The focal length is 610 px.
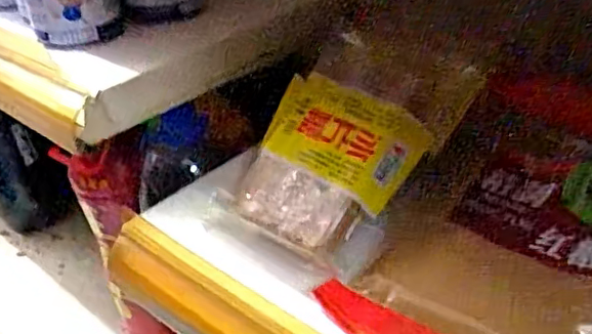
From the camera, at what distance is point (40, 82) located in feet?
1.380

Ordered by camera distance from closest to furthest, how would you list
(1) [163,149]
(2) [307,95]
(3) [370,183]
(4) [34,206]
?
(3) [370,183]
(2) [307,95]
(1) [163,149]
(4) [34,206]

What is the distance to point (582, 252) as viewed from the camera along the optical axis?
0.322 meters

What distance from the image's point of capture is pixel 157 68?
0.412 metres

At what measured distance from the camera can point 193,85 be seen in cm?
42.3

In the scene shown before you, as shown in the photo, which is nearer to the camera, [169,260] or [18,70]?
[169,260]

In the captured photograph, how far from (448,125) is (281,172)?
0.358 ft

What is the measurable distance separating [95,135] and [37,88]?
0.213 feet

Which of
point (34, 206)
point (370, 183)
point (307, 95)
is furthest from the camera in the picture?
point (34, 206)

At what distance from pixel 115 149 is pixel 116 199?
2.17 inches

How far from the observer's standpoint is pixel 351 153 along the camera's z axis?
1.228ft

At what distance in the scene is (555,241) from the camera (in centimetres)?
34.0

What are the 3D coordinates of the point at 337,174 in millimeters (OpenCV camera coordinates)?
(25, 5, 372)

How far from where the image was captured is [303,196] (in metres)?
0.375

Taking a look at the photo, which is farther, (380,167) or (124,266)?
(124,266)

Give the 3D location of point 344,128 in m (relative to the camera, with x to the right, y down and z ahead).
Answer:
(0.031, -0.024, 0.381)

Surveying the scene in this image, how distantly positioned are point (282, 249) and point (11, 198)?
659mm

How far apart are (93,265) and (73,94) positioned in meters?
0.529

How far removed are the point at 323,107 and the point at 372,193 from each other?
6.7 centimetres

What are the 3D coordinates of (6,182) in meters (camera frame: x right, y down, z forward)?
(-0.418, 0.023, 0.877)

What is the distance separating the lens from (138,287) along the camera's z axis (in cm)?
41.9

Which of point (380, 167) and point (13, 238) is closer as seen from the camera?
point (380, 167)

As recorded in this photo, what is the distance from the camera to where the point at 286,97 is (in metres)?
0.414
